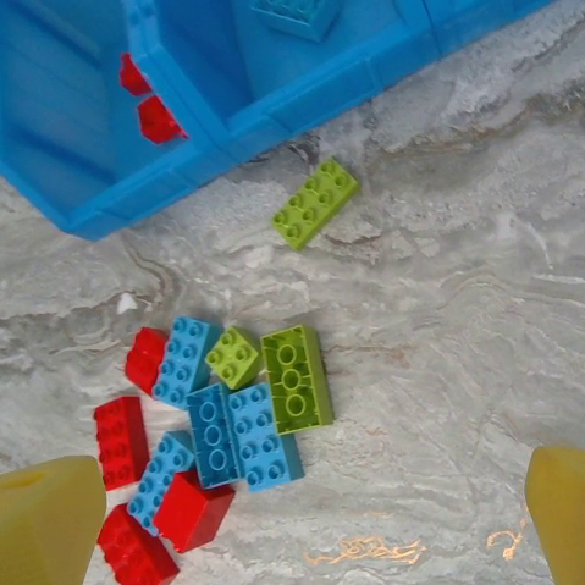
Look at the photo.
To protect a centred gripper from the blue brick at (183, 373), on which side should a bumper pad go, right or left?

left

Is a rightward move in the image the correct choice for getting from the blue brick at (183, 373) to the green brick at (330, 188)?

yes

